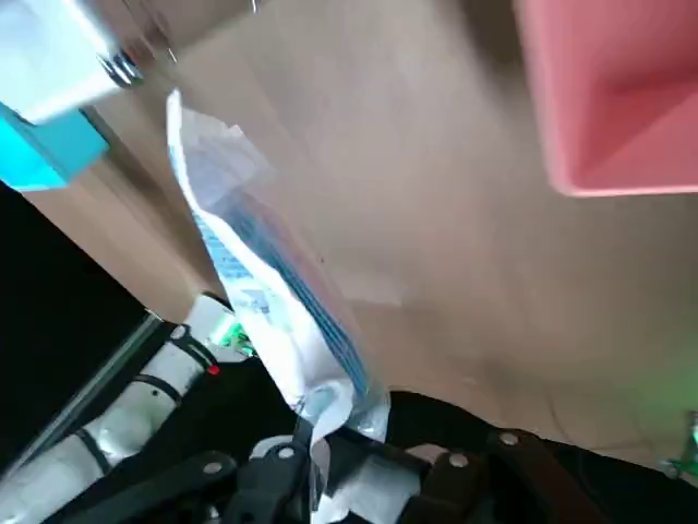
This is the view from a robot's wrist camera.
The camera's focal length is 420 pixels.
The 3D distance between pixel <537, 149> and pixel <251, 50> comes to 28.2 centimeters.
Between pixel <574, 34> and pixel <70, 349>, the distance is 161.0 centimeters.
Pixel <70, 349> is farther from the camera than pixel <220, 15> by 105.7 centimeters.
The actual distance between pixel <220, 15> and pixel <610, 33> is close to 27.1 centimeters.
